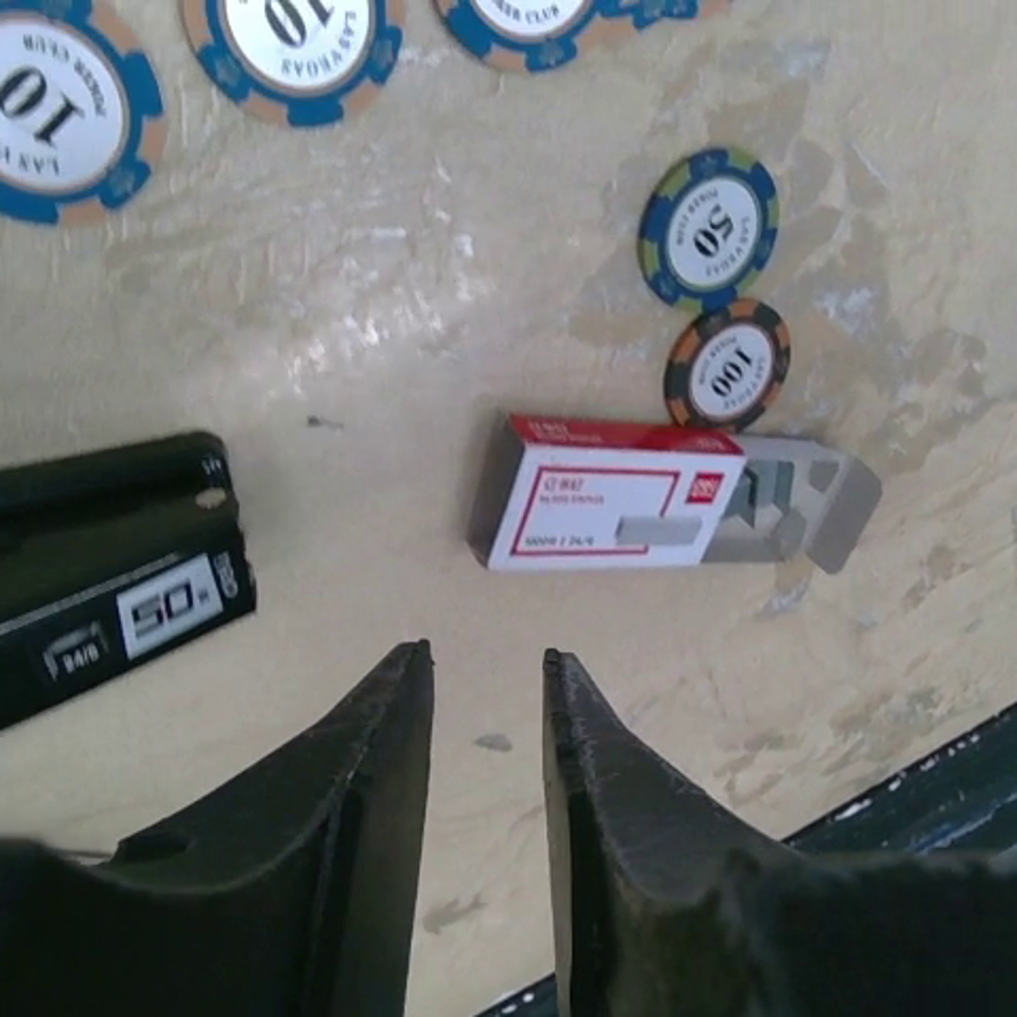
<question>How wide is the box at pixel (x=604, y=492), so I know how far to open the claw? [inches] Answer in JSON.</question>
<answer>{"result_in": 1.6}</answer>
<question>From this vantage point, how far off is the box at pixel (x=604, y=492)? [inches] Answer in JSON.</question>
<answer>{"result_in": 9.0}</answer>
